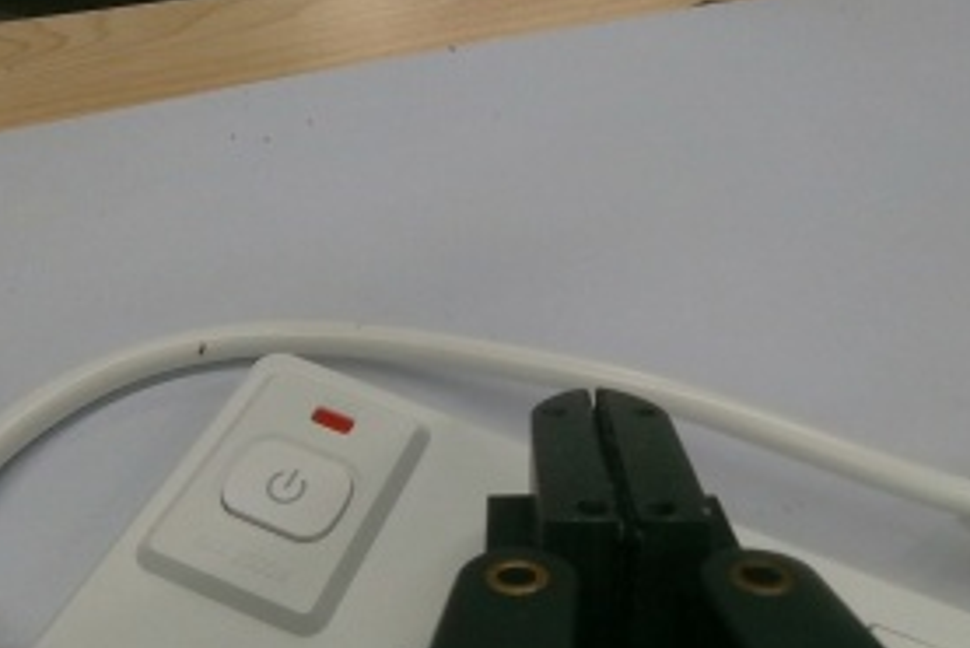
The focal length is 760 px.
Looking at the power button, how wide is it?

0.7 inches

